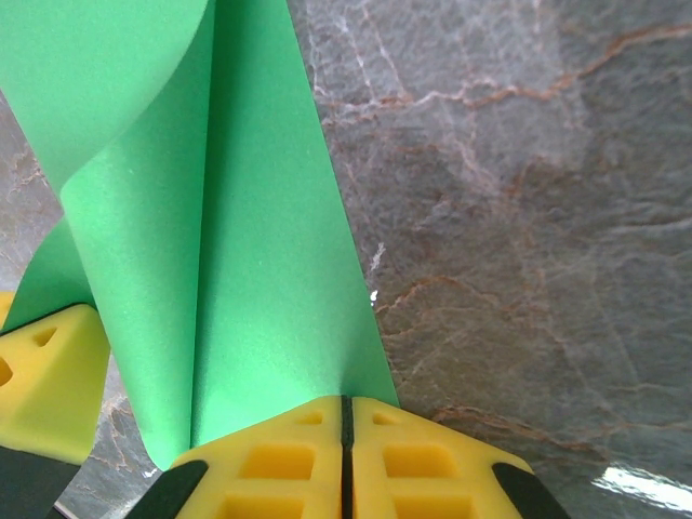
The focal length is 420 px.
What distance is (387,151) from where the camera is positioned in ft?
0.209

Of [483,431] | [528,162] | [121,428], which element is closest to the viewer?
[528,162]

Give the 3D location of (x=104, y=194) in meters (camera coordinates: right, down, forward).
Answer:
(-0.045, -0.011, 0.076)

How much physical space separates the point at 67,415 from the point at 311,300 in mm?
74

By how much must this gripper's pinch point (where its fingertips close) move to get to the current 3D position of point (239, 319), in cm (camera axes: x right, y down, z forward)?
(-2.6, -2.1, 0.4)

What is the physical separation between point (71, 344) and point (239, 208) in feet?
0.211

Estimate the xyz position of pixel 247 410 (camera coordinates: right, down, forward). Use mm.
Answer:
(-28, 42, 113)

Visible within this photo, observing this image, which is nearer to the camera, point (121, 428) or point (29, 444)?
point (29, 444)

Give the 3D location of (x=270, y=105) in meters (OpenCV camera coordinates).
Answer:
(-0.013, -0.025, 0.071)

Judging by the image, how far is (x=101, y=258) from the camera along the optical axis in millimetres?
85

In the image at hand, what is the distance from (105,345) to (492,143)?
0.119m

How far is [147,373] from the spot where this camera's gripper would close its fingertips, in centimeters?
5.3

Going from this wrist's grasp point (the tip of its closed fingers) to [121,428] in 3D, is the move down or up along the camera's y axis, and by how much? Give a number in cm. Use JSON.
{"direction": "down", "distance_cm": 4.0}

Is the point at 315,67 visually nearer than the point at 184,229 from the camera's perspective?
Yes

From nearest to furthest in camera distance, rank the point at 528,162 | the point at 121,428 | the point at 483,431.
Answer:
the point at 528,162 < the point at 483,431 < the point at 121,428

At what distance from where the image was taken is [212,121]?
0.256ft

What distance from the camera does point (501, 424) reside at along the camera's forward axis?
7.2 cm

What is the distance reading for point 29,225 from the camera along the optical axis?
0.484ft

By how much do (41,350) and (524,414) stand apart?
0.360 ft

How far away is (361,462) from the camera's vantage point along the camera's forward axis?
6.4 centimetres

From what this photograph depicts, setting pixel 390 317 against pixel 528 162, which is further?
pixel 390 317

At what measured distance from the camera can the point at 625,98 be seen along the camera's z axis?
0.046 meters

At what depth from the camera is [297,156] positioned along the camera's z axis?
7.2 centimetres

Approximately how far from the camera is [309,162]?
0.071m

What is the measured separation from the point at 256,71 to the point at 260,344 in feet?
0.192

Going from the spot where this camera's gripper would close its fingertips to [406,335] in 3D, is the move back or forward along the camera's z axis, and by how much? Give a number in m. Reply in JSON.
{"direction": "back", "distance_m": 0.017}
